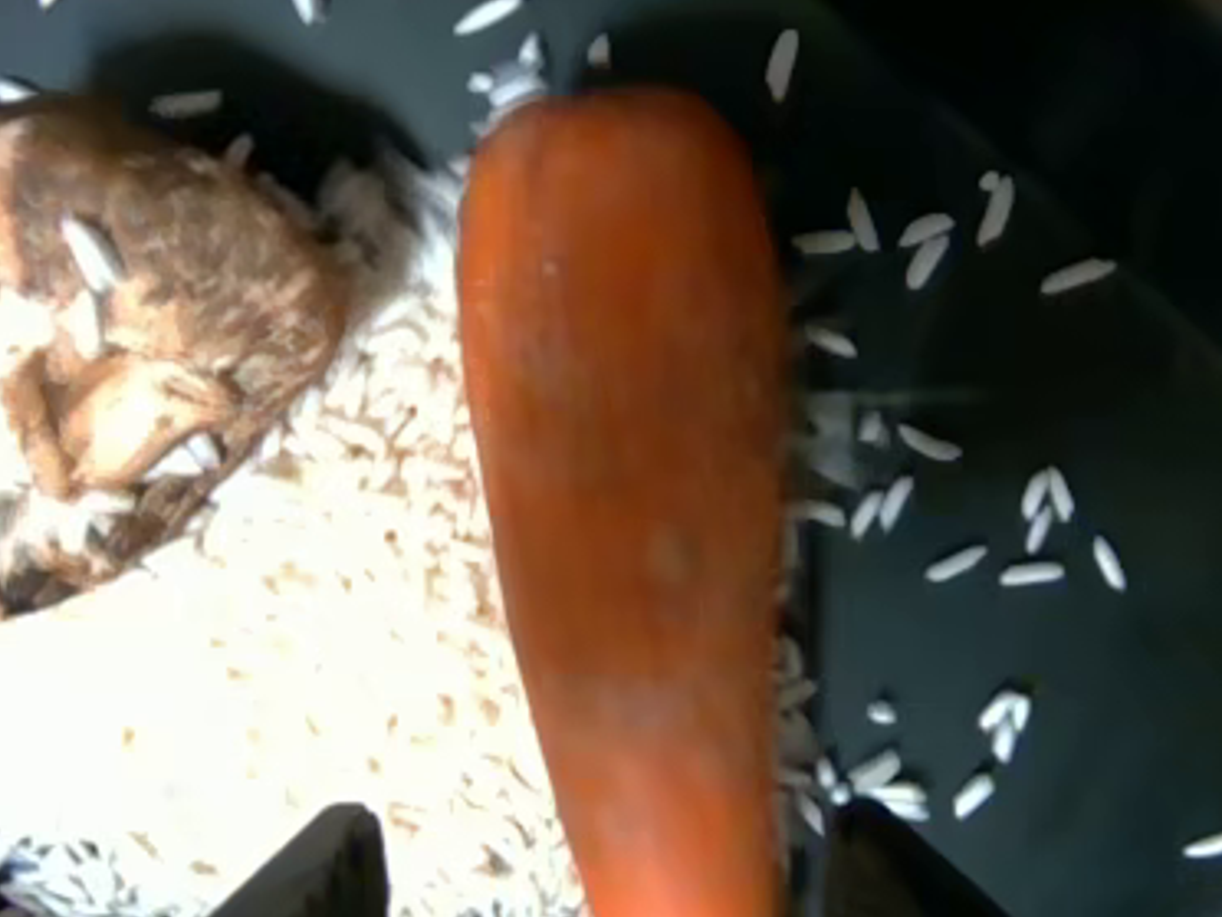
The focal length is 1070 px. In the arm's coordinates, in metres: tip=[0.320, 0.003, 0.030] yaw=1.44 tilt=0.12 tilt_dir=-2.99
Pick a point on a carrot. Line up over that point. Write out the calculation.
Carrot: at (619, 258)
Where the gripper would land: (596, 786)
Error right in the picture ~ 0.001 m
Error up in the picture ~ 0.052 m
Picture right, in the arm's axes = (cos(yaw), sin(yaw)) = (cos(1.44), sin(1.44)) = (0.130, 0.991)
Picture up, in the arm's axes = (-sin(yaw), cos(yaw)) = (-0.991, 0.130)
Move = error right * picture right + error up * picture up = 0.001 * (0.130, 0.991) + 0.052 * (-0.991, 0.130) = (-0.051, 0.008) m
Target = tip + move = (0.320, 0.003) + (-0.051, 0.008) = (0.269, 0.011) m
Length of the move = sqrt((-0.051)**2 + 0.008**2) = 0.052 m
Lined up before the move (within 0.02 m)? 0.052 >= 0.02, so no
